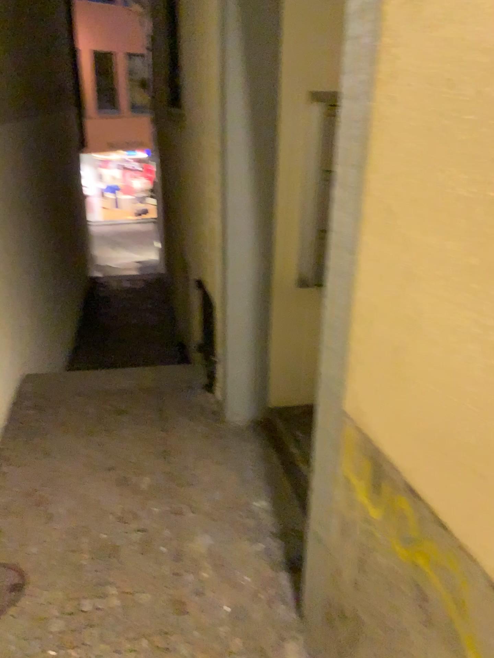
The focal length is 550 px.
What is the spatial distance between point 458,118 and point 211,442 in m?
2.58

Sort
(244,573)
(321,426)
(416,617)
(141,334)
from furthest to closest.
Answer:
(141,334) > (244,573) > (321,426) > (416,617)

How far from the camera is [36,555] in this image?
7.85 ft

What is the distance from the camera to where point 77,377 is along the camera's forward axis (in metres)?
3.89

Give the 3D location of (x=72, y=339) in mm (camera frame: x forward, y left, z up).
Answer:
(4473, 1418, -143)

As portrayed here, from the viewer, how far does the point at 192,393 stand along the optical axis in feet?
12.2

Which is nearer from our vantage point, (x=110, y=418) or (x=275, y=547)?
(x=275, y=547)

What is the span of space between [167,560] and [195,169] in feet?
7.11

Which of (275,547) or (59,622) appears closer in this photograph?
(59,622)

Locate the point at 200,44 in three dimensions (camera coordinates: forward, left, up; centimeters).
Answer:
(303, 25, 154)

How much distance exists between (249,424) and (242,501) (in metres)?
0.70

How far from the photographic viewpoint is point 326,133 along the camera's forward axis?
268cm

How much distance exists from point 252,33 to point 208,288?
4.67 ft

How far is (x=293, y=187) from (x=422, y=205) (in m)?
1.95

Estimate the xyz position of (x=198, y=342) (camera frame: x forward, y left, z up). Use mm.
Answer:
(4191, 365, -153)

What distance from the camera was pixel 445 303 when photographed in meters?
0.93

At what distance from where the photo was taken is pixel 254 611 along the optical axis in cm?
212

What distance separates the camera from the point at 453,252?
89 cm

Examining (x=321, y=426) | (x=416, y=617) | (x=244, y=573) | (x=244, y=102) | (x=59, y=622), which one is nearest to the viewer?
(x=416, y=617)

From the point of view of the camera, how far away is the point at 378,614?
128cm

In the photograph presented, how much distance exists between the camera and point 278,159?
9.37 feet

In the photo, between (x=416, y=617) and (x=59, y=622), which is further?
(x=59, y=622)

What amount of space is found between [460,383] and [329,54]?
2245mm
